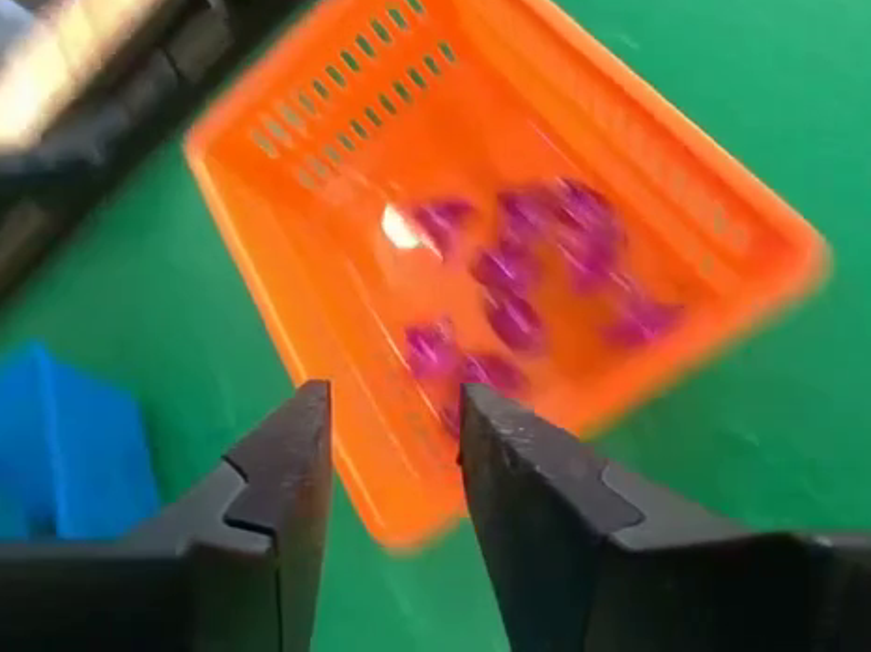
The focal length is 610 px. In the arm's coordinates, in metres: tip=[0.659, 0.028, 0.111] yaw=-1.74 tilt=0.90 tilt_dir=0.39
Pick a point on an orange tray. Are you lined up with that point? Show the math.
Orange tray: pixel (582, 133)
Spot straight below the gripper: (560, 467)
Offset right in the picture ≈ 0.025 m
Offset up in the picture ≈ 0.092 m
Picture right, in the arm's axes = (cos(yaw), sin(yaw)) = (cos(-1.74), sin(-1.74)) = (-0.168, -0.986)
Picture up, in the arm's axes = (-sin(yaw), cos(yaw)) = (0.986, -0.168)
Move = offset right · picture right + offset up · picture up = 0.025 · (-0.168, -0.986) + 0.092 · (0.986, -0.168) = (0.087, -0.040) m
Target = tip + move = (0.659, 0.028) + (0.087, -0.040) = (0.746, -0.012) m
Length of the move = √(0.087² + (-0.040)²) = 0.096 m
Lined up (within 0.02 m)? 0.096 ≥ 0.02, so no
